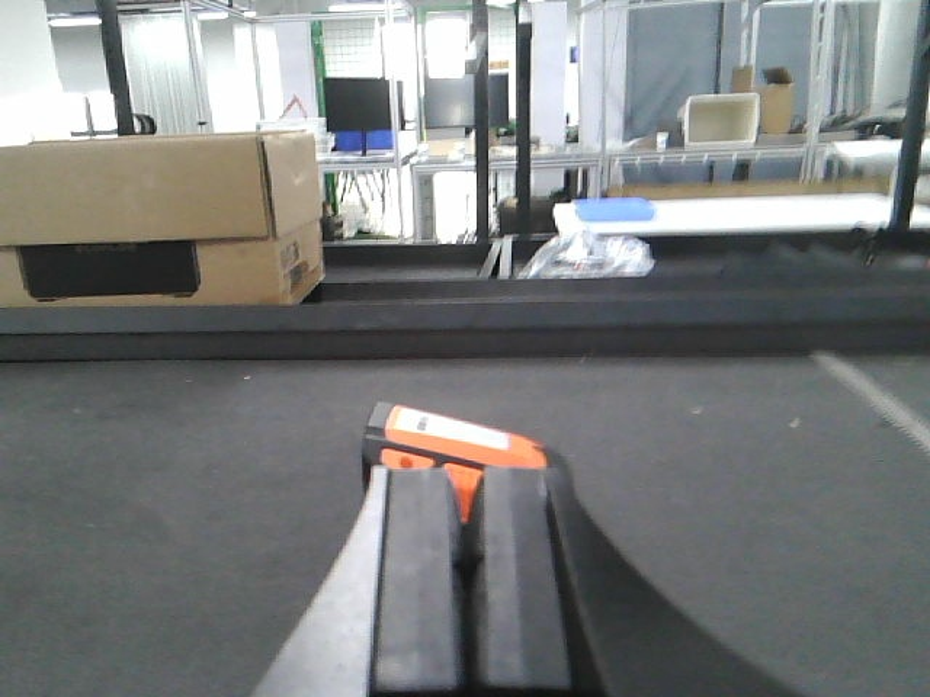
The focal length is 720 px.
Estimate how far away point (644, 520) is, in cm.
58.2
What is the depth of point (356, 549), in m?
0.092
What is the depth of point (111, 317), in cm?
99.1
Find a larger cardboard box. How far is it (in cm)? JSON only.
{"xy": [179, 218], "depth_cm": 97.7}
